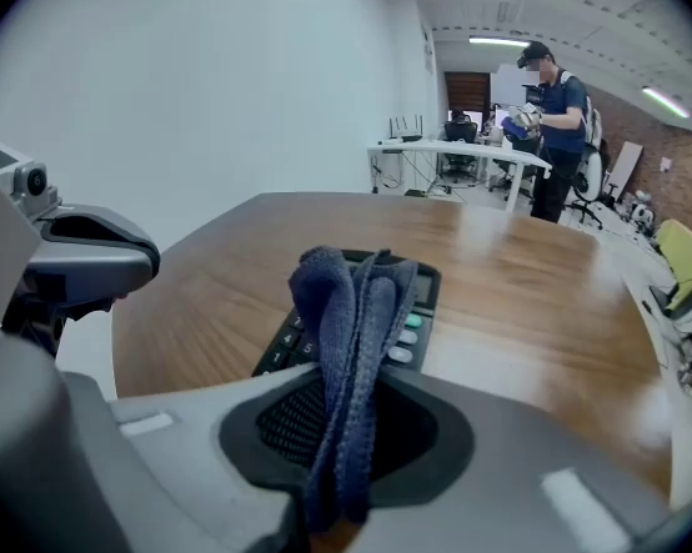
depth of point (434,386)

2.7 in.

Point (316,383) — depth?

3.3 in.

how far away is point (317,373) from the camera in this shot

3.5 in.

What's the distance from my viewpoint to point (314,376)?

3.4 in.

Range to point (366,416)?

3.2 in.

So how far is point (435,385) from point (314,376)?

2.2 in.

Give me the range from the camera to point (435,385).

2.8 in.

